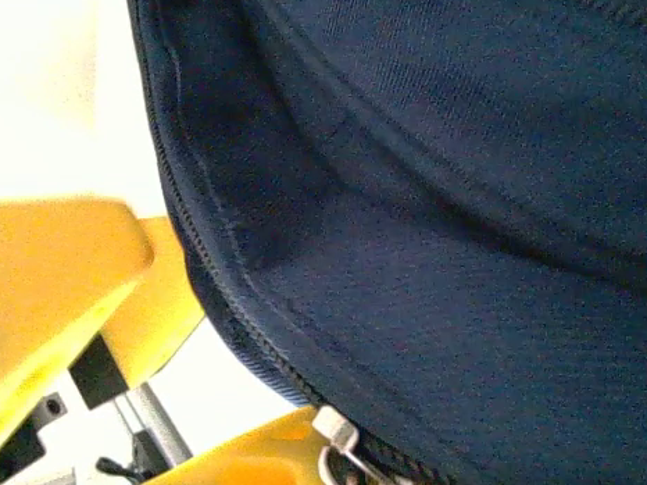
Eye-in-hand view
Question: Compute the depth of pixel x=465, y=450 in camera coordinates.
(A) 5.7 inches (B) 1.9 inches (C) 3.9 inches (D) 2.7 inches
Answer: D

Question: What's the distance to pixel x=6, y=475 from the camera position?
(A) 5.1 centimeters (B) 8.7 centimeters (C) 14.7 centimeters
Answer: C

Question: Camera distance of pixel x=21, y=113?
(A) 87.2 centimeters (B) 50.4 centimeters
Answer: B

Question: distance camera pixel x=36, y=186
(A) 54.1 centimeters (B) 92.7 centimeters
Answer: A

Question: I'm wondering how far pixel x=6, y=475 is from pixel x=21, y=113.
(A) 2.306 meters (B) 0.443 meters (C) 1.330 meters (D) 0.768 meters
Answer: B

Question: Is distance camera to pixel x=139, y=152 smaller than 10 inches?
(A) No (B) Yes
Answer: A

